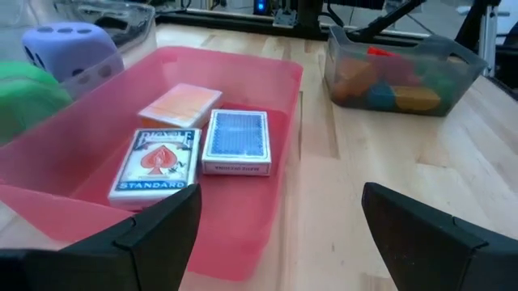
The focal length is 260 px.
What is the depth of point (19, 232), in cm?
20.1
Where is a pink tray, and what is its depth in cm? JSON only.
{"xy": [61, 160], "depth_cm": 21.2}
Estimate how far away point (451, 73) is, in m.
0.337
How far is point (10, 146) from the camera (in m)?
0.171
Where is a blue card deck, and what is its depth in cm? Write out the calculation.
Location: (236, 154)
Edges: (205, 141), (268, 143)
Apparent size = sqrt((268 - 205)^2 + (143 - 141)^2) = 63 px
True size ≈ 6.4 cm
Depth = focal length * true size / apparent size = 260 * 6.4 / 63 = 26.4 cm
